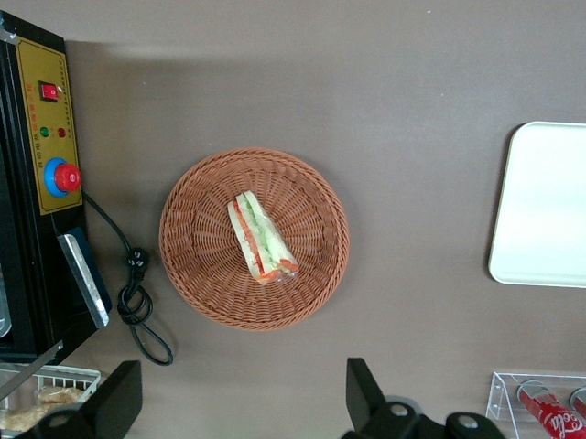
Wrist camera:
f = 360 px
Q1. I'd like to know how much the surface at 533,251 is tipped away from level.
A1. 1 deg.

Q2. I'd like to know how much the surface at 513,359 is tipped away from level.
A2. 0 deg.

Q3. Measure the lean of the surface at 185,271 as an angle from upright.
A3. 35 deg.

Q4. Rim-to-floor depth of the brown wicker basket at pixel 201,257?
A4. 42 millimeters.

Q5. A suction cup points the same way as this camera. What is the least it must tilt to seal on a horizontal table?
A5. 12 deg.

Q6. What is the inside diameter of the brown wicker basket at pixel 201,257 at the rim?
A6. 274 millimeters.

